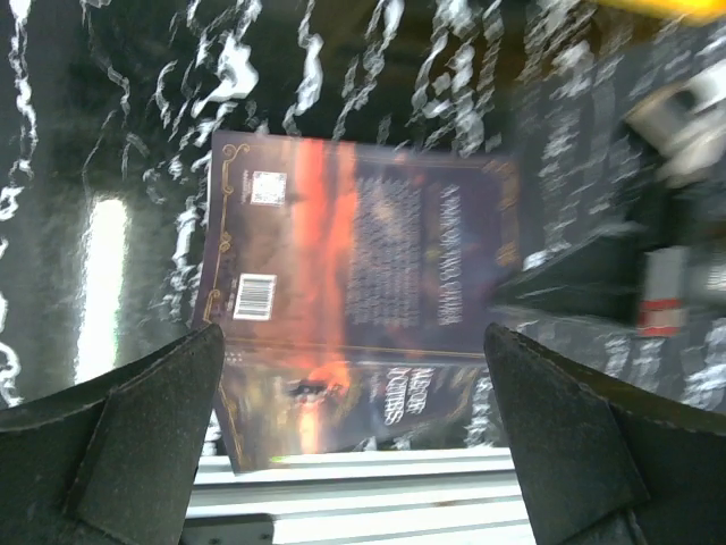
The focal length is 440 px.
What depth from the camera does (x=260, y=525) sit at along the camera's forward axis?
0.37 m

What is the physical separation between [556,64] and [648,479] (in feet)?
1.38

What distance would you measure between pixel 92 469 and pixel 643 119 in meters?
0.34

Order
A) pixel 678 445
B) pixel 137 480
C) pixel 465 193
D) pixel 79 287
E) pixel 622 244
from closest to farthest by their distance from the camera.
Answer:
1. pixel 678 445
2. pixel 137 480
3. pixel 622 244
4. pixel 79 287
5. pixel 465 193

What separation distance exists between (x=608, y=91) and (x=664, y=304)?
0.900ft

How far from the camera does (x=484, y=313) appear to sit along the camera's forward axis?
414 millimetres

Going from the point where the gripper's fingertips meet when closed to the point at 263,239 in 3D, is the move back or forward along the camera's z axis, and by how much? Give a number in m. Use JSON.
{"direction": "forward", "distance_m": 0.185}

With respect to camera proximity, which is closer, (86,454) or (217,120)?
(86,454)

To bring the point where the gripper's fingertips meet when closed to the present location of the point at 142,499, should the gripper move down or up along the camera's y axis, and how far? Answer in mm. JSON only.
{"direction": "down", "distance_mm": 27}

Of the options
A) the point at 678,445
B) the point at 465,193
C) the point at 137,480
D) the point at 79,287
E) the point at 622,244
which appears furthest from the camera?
the point at 465,193

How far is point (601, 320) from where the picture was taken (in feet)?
0.91

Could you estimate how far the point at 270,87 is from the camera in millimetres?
318

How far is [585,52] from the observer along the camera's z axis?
407mm

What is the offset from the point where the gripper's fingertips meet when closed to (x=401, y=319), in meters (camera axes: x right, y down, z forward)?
(0.033, 0.018, 0.236)

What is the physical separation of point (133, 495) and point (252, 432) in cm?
28.3

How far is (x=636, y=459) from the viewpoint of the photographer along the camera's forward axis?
7.0cm

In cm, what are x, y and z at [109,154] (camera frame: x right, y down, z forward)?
(-16.9, -8.1, 29.0)

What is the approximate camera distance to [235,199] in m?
0.32

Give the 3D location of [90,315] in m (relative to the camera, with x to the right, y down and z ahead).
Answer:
(-0.189, 0.026, 0.302)

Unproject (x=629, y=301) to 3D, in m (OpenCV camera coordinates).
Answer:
(0.164, 0.015, 0.273)

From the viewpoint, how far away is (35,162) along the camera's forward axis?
0.909 ft

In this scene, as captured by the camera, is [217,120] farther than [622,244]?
Yes

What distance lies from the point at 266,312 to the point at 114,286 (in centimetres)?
10.7

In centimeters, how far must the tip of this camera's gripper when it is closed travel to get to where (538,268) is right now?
17.4

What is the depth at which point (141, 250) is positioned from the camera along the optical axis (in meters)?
0.31

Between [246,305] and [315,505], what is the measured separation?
19.2 cm

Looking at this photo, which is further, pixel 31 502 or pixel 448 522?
pixel 448 522
